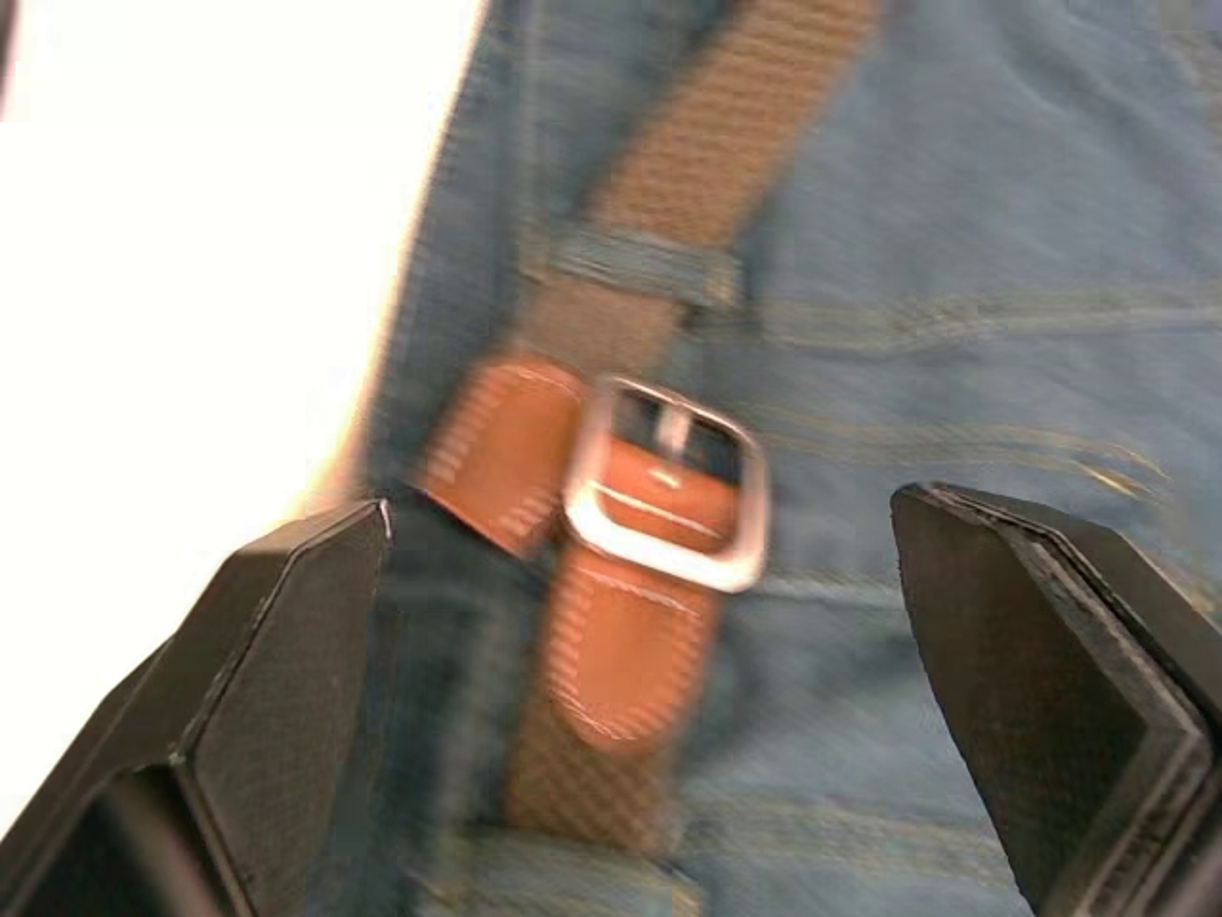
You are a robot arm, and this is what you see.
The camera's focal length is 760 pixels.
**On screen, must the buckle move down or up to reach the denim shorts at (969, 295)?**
up

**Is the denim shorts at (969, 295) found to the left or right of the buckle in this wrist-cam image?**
right

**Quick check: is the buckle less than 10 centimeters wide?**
yes

